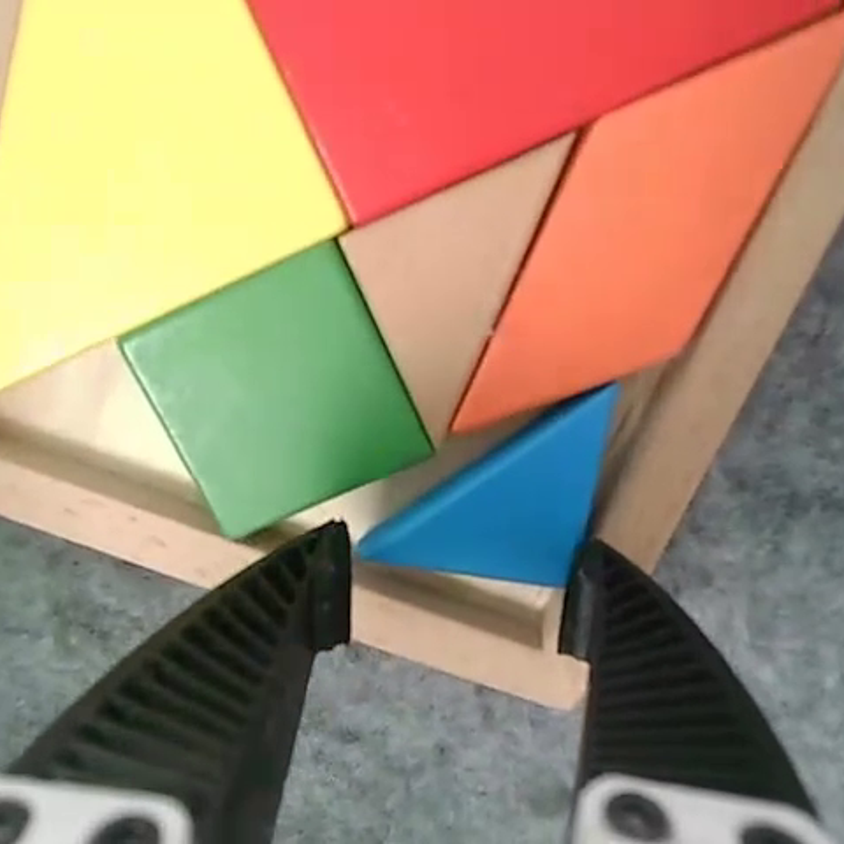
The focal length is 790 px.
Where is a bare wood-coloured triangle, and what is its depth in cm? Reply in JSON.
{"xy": [433, 264], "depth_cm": 11.4}
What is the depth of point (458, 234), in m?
0.113
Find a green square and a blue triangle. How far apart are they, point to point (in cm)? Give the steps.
Green square: at (269, 378), depth ≈ 12.0 cm
Blue triangle: at (507, 519), depth ≈ 12.2 cm
Gap in the image plane ≈ 4.2 cm
Depth gap = 12.2 - 12.0 = 0.2 cm
Distance = sqrt(gap in the image plane^2 + depth gap^2) = sqrt(4.2^2 + 0.2^2) = 4.2 cm
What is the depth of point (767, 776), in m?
0.080
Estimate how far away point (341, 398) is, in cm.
12.0
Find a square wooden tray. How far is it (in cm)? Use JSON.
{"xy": [58, 456], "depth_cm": 13.4}
